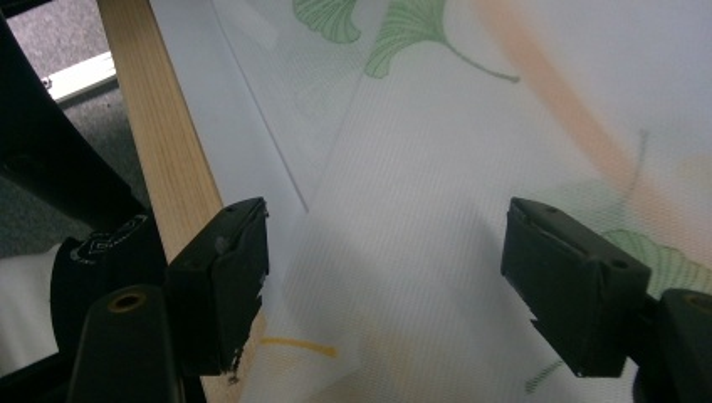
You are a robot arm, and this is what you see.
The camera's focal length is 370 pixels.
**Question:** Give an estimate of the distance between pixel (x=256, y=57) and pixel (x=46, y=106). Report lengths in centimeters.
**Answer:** It's about 20.8 cm.

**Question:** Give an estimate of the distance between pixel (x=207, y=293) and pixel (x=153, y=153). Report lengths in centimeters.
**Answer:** It's about 11.6 cm.

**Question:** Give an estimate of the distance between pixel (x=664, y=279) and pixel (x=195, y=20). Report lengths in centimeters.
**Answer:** It's about 18.9 cm.

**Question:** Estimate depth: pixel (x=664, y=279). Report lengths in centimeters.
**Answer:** It's about 10.2 cm away.

